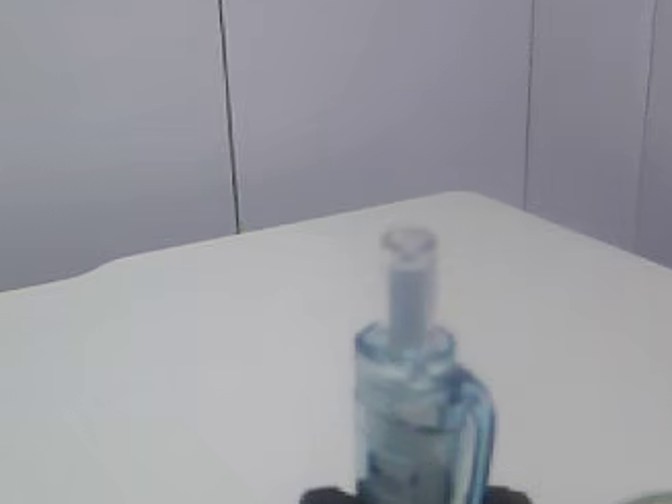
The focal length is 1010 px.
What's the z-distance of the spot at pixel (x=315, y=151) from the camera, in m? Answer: That's 1.120 m.
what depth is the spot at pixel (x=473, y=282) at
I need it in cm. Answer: About 85.4 cm from the camera.
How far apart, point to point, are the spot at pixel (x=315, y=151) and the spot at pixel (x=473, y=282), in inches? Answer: About 13.0 in, straight-line.
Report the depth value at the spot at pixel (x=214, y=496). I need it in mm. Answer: It's 564 mm away.
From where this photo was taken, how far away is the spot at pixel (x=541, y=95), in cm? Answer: Estimated at 121.2 cm.
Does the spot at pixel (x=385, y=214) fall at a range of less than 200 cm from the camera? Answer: yes
